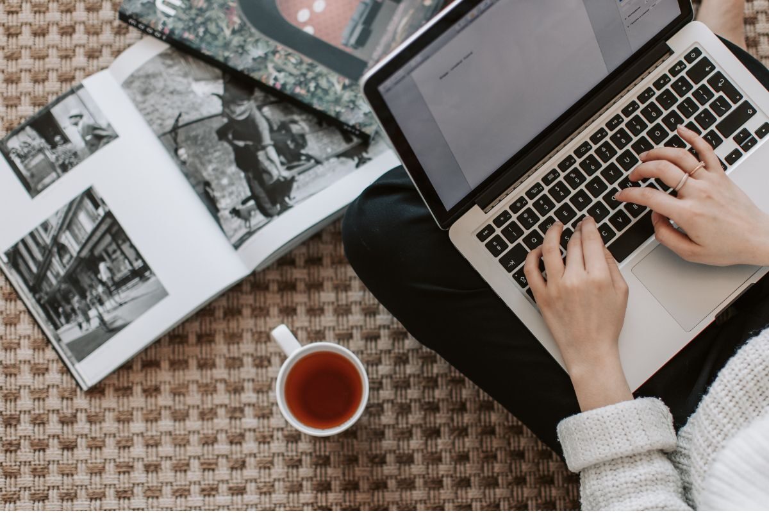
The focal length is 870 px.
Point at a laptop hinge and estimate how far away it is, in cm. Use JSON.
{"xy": [572, 127], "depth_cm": 83.3}
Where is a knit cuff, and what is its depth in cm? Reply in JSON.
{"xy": [616, 433], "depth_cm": 79.3}
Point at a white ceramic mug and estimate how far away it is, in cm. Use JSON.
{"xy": [297, 355], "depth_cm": 92.7}
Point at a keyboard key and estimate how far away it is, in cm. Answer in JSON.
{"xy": [632, 238], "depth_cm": 83.4}
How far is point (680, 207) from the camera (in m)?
0.79
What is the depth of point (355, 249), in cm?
90.5
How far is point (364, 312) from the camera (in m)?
1.05
